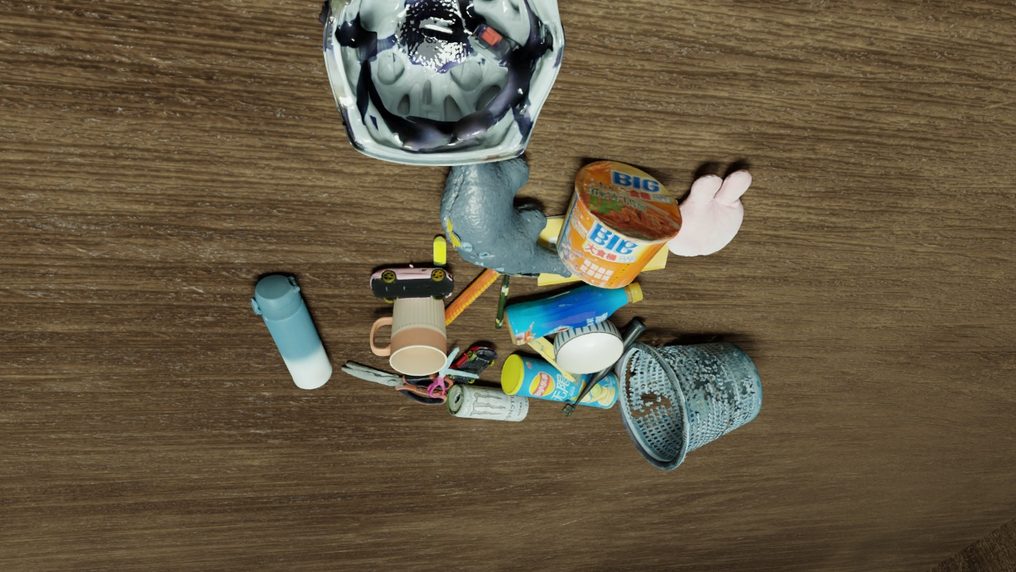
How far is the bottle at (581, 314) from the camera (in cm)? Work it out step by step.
Edge pixels: (508, 326), (641, 289)
True size parallel to the image plane: about 21.8 cm
Apparent size = sqrt((641 - 508)^2 + (326 - 289)^2) = 138 px
Focal length: about 730 px
Distance = focal length * true size / apparent size = 730 * 21.8 / 138 = 115.3 cm
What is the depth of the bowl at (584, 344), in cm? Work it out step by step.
Edge pixels: (554, 357), (622, 341)
True size parallel to the image plane: about 11.6 cm
Apparent size = sqrt((622 - 554)^2 + (357 - 341)^2) = 70 px
Distance = focal length * true size / apparent size = 730 * 11.6 / 70 = 121.0 cm
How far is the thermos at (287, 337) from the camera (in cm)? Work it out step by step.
Edge pixels: (264, 276), (320, 386)
True size parallel to the image plane: about 18.6 cm
Apparent size = sqrt((320 - 264)^2 + (386 - 276)^2) = 123 px
Distance = focal length * true size / apparent size = 730 * 18.6 / 123 = 110.4 cm
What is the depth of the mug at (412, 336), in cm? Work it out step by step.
Edge pixels: (408, 298), (408, 375)
True size parallel to the image plane: about 11.6 cm
Apparent size = 375 - 298 = 77 px
Distance = focal length * true size / apparent size = 730 * 11.6 / 77 = 110.0 cm
